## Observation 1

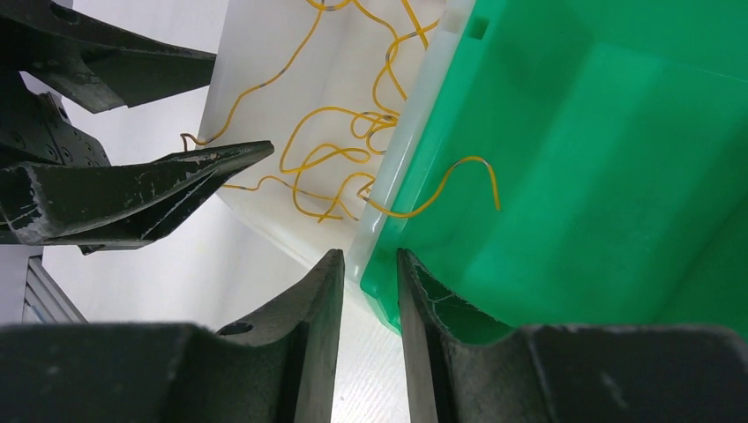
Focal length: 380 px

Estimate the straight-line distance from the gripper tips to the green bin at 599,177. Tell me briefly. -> The green bin at 599,177 is located 11.6 centimeters from the end effector's fingertips.
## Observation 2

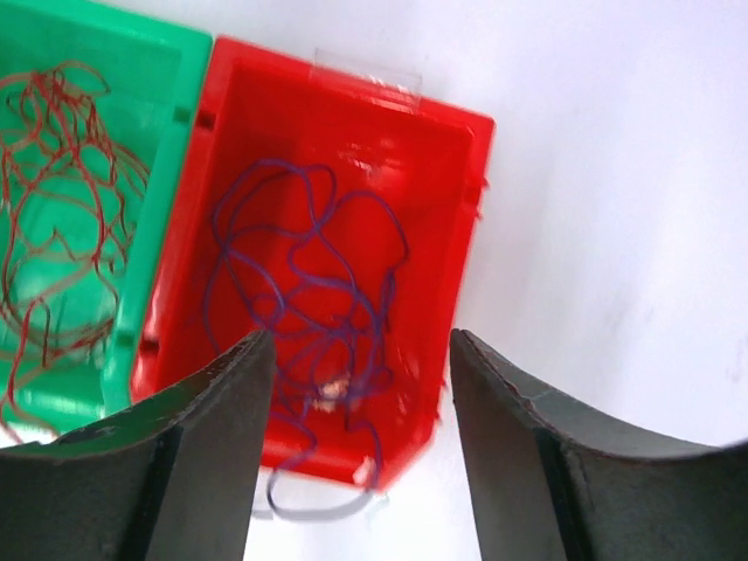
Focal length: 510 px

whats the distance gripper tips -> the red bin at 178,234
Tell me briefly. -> The distance from the fingertips to the red bin at 178,234 is 8.8 centimeters.
